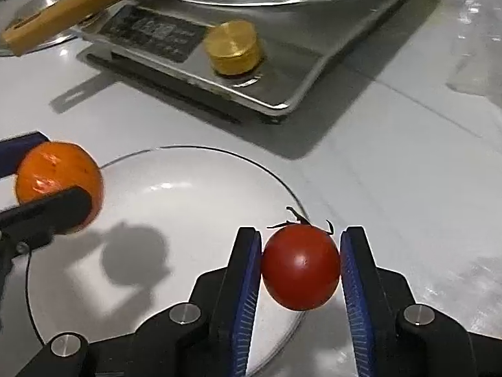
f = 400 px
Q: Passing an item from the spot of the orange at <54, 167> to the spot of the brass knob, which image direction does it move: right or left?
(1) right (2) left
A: (1)
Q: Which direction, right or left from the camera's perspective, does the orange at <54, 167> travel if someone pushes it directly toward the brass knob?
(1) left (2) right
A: (2)
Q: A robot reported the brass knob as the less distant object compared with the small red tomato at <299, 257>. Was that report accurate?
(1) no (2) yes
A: (1)
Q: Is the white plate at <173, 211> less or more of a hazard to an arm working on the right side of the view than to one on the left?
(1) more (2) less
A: (2)
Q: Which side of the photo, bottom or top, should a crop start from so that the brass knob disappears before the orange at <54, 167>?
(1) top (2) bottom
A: (1)
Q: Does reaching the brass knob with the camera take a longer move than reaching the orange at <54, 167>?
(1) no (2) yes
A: (2)
